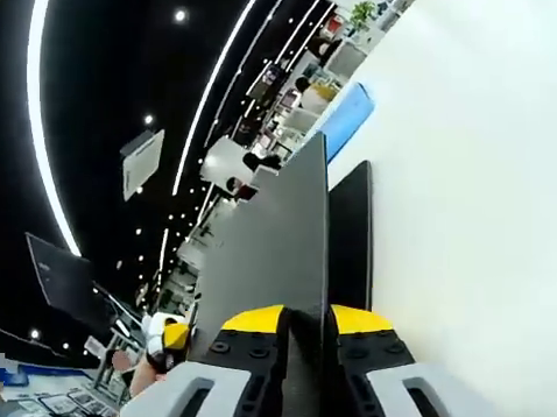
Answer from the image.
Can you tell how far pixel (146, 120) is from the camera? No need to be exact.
About 341 centimetres.
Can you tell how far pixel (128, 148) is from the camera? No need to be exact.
About 322 centimetres.
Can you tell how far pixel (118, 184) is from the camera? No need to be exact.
About 359 centimetres.
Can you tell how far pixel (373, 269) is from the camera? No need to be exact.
About 14 centimetres.
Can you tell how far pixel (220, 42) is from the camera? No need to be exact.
About 375 centimetres.
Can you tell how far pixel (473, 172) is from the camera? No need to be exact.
About 10 centimetres.
